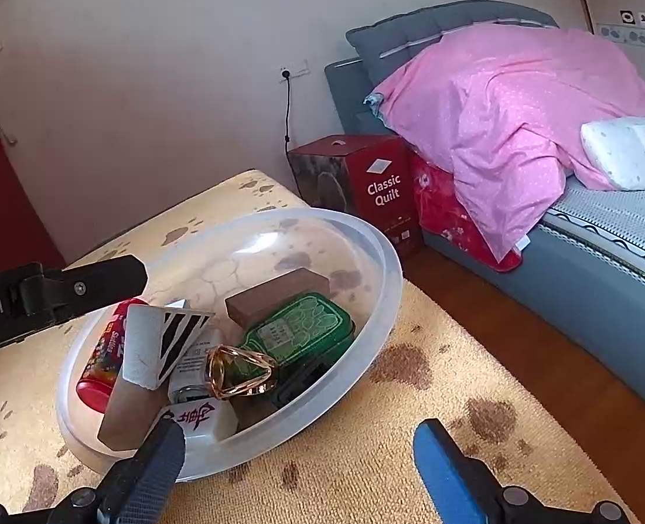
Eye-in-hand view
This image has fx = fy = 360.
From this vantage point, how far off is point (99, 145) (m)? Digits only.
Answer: 1.37
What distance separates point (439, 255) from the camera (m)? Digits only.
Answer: 1.45
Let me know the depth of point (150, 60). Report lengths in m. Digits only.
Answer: 1.33
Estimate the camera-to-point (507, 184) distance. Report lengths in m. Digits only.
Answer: 0.96
